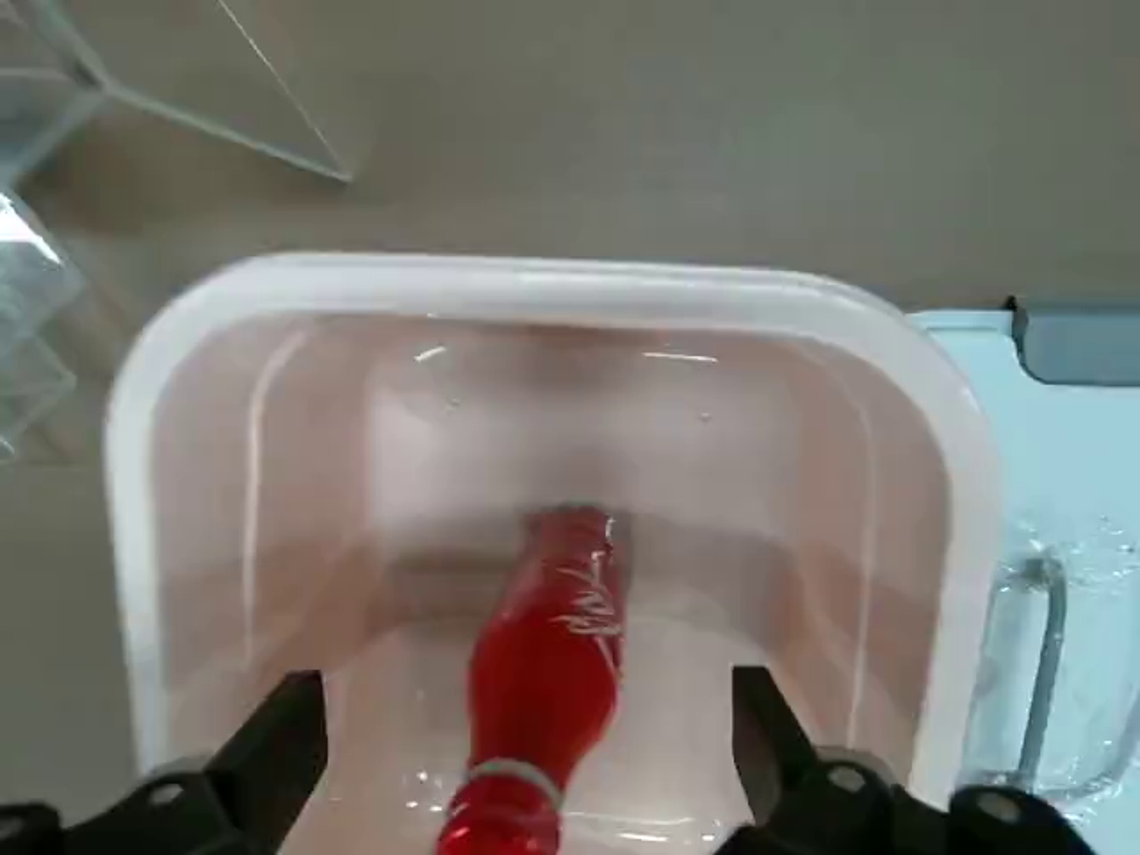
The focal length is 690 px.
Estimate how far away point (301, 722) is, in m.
0.13
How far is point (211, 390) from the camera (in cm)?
20.3
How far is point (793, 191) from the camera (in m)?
0.29
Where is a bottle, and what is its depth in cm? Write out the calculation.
Position in the image: (544, 675)
Edge pixels: (468, 672), (615, 698)
Apparent span = √((615 − 468)² + (698 − 672)²) = 149 px
Actual span ≈ 4.7 cm
Depth = focal length × actual span ÷ apparent span = 690 × 4.7 ÷ 149 = 21.8 cm
